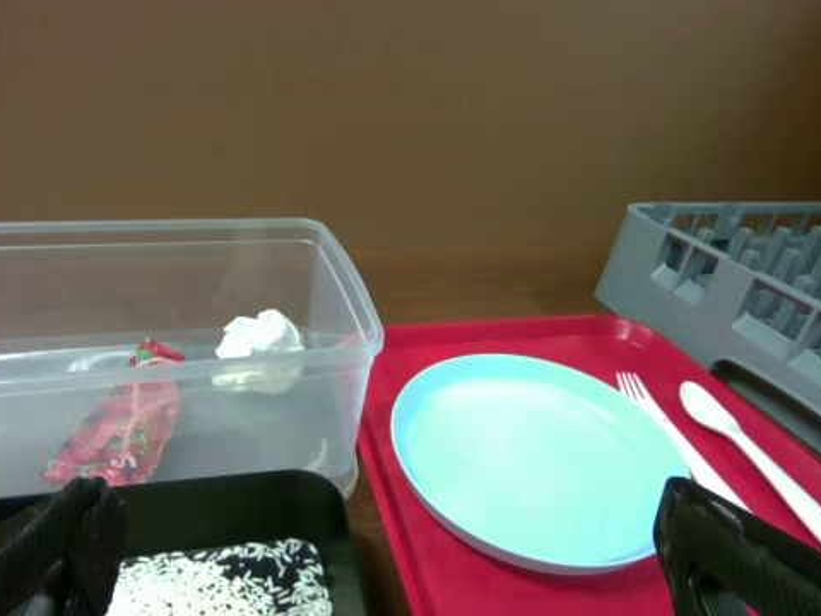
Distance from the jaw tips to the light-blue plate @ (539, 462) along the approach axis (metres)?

The light-blue plate @ (539, 462): 0.204 m.

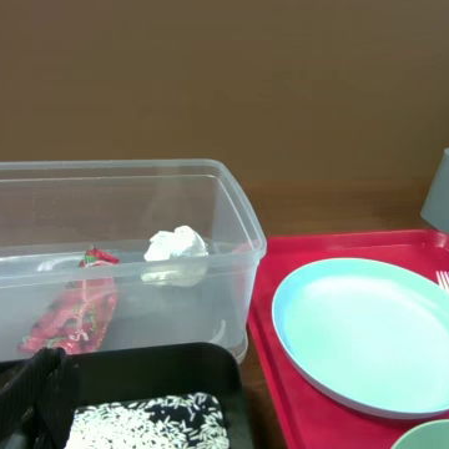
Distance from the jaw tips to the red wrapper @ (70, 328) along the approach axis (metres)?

The red wrapper @ (70, 328): 0.129 m.

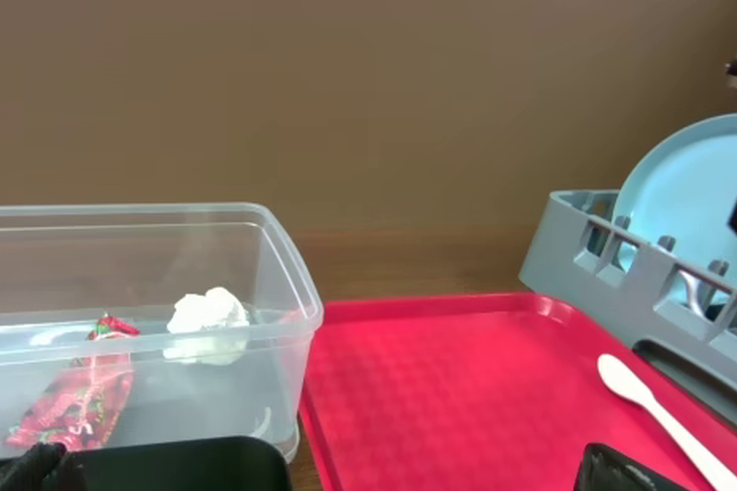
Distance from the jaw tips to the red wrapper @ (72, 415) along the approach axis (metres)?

The red wrapper @ (72, 415): 0.129 m.

